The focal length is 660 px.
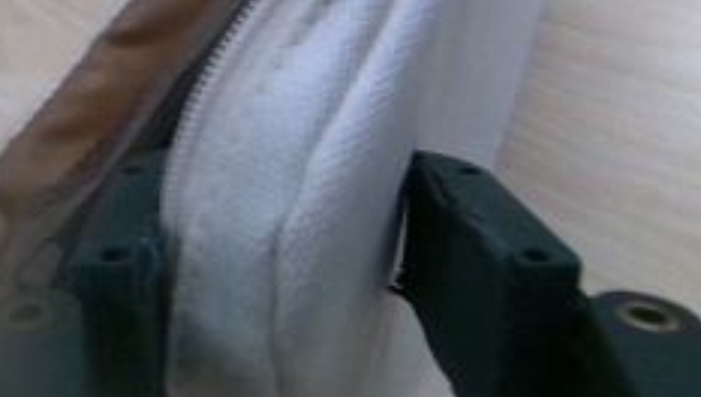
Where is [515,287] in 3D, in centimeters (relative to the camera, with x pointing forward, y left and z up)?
(7.5, -1.7, -0.9)

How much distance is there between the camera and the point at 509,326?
0.250ft

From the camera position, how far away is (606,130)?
222 mm

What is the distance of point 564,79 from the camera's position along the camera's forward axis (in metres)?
0.23

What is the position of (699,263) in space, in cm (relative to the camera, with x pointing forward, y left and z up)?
(19.9, -9.4, -1.7)

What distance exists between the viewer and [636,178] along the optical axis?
0.21 m

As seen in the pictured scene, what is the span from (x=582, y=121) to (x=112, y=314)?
187 millimetres

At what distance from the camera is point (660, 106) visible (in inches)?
9.02

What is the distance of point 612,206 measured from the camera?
0.21 m

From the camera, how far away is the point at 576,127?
22.2 centimetres

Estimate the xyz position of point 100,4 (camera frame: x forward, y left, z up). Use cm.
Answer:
(23.7, 9.6, 7.5)

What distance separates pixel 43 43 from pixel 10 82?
0.02 m

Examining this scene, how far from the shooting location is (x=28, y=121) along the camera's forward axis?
198 millimetres

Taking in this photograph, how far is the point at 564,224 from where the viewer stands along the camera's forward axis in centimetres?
20.2
